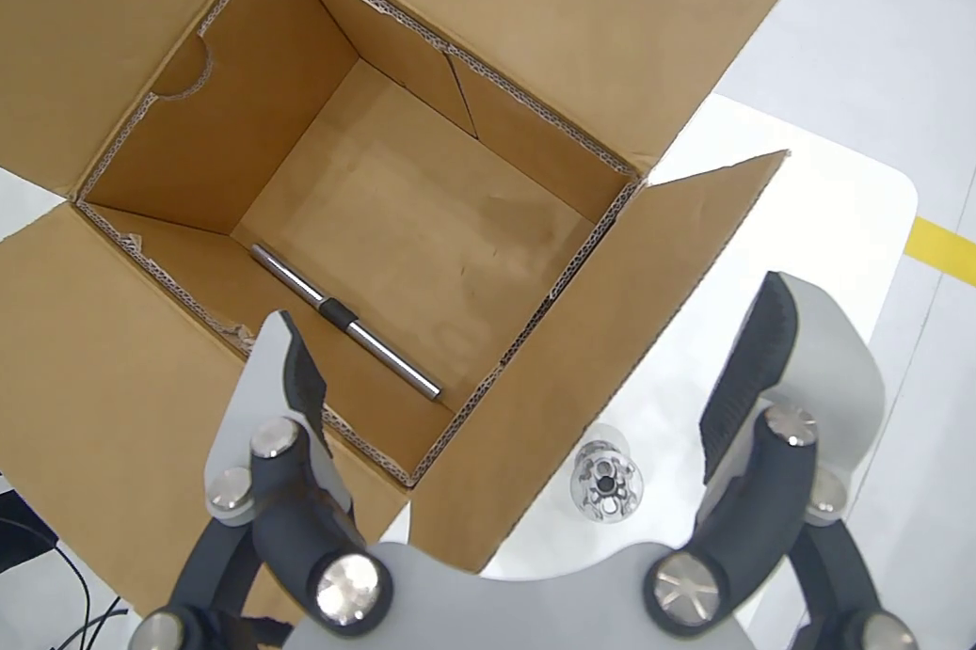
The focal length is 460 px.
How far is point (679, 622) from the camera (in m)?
0.061
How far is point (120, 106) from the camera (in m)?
0.289
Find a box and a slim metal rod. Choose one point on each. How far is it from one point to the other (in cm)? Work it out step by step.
Box: at (296, 103), depth ≈ 40.5 cm
Slim metal rod: at (338, 312), depth ≈ 40.7 cm
Difference across the image ≈ 19.4 cm
Depth difference = 40.7 − 40.5 = 0.2 cm
Straight-line distance = √(difference across the image² + depth difference²) = √(19.4² + 0.2²) = 19.4 cm
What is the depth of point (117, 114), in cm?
29.0
